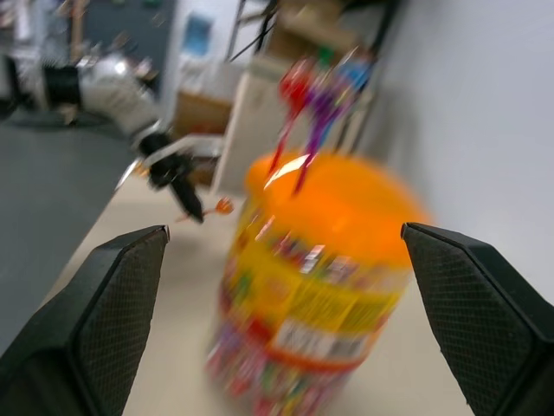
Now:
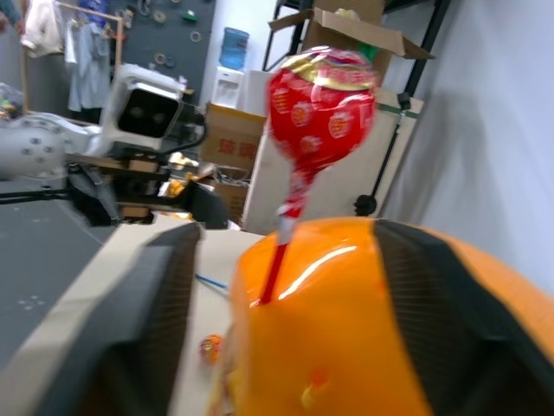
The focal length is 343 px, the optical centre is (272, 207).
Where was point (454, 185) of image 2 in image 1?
[396, 167]
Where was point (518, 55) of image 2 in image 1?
[446, 60]
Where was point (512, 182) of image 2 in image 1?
[439, 163]
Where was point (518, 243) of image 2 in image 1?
[442, 212]
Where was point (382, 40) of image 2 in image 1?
[339, 40]
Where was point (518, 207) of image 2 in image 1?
[443, 183]
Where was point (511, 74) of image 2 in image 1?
[441, 75]
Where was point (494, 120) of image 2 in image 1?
[428, 113]
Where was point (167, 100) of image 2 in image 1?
moved
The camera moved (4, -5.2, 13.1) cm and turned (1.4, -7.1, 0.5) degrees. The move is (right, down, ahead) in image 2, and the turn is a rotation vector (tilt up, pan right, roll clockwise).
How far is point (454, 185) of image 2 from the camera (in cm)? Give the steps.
In image 1: (396, 167)
Lens distortion: small
Corrected for the turn = (396, 167) rotated by (-1.4, 7.1, -0.5) degrees = (446, 172)
Shift in y = 172 - 185 = -13 px
Pixels from centre = 172 - 207 = -35 px
Depth = (focal length * move down - pixels from centre * move ahead) / shift = (343 * (-5.2) - (-35) * 13.1) / (-13) = (-1783.6 - (-458.5)) / (-13) = -1325.1 / (-13) = 101.9 cm
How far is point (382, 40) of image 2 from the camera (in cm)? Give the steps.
In image 1: (339, 40)
Lens distortion: small
Corrected for the turn = (339, 40) rotated by (-1.4, 7.1, -0.5) degrees = (382, 44)
Shift in y = 44 - 40 = 4 px, too small to triangulate
Estimated depth: about 87.3 cm
